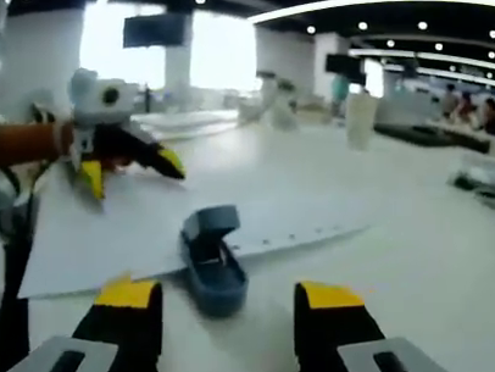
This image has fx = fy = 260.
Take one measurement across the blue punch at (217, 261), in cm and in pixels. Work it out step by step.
True span ≈ 2.8 cm
Endpoints: (186, 266), (236, 259)
Apparent span = sqrt((236 - 186)^2 + (266 - 259)^2) = 50 px
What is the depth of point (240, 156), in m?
0.442
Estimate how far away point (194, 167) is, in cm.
37.7
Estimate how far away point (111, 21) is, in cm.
377.8
